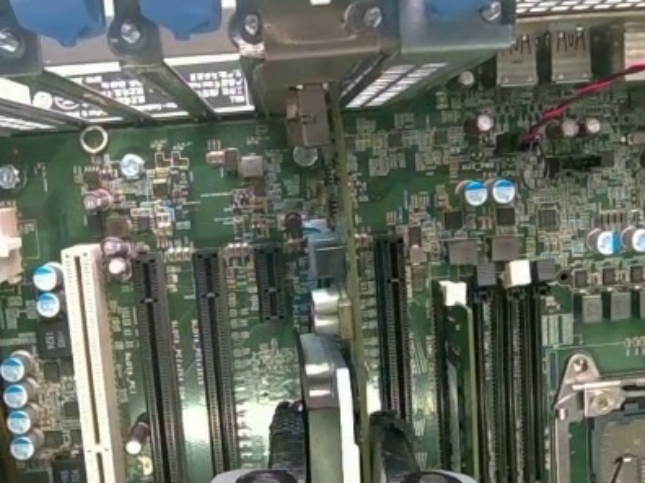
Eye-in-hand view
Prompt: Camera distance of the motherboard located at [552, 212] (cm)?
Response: 22.6

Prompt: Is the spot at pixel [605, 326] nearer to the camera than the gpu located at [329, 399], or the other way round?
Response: gpu located at [329, 399]

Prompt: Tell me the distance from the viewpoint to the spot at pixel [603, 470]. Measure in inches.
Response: 9.3

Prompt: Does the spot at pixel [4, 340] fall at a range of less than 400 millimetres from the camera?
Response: Yes.

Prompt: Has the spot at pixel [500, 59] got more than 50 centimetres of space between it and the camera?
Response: No.

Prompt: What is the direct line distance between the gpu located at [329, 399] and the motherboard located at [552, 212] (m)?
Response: 0.129

